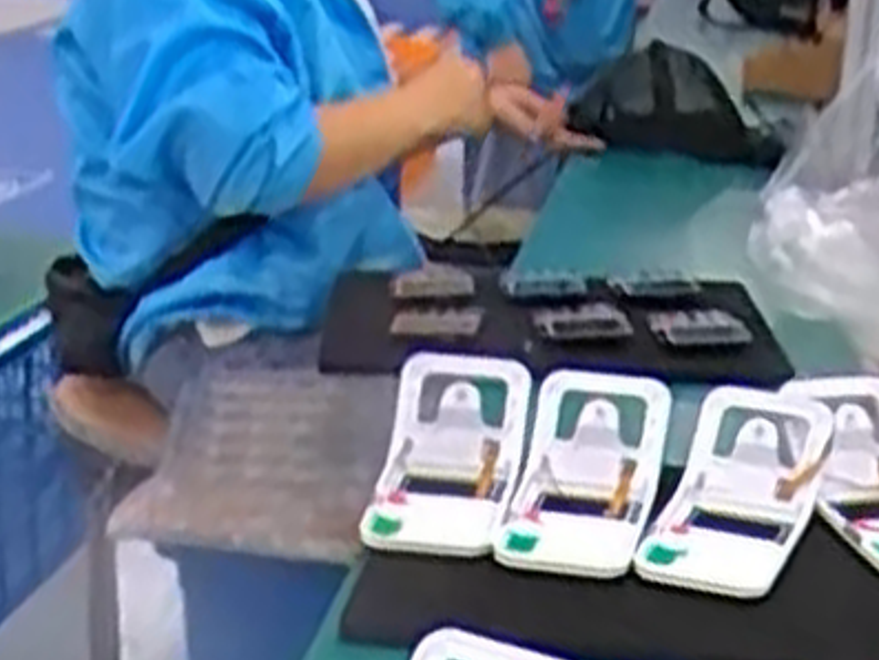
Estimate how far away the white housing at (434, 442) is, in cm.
94.4
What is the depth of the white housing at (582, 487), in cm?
93.2
